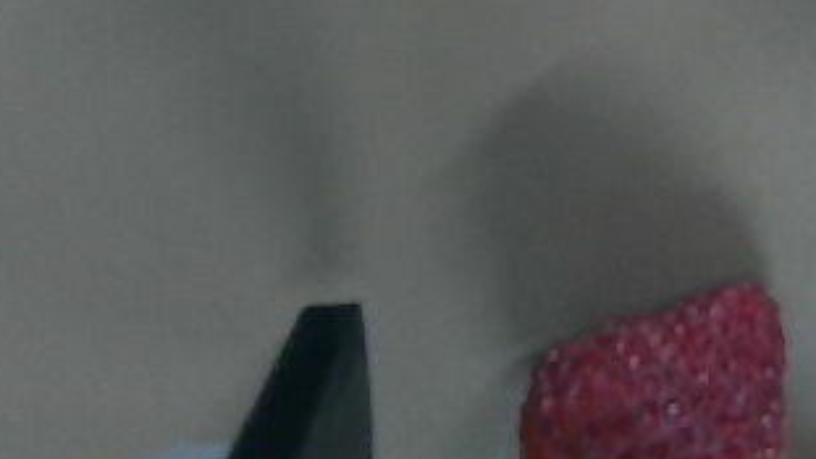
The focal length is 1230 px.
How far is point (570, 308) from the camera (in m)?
0.155
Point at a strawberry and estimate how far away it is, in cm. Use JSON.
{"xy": [654, 413], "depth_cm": 13.4}
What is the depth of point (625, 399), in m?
0.135
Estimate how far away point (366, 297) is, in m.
0.157
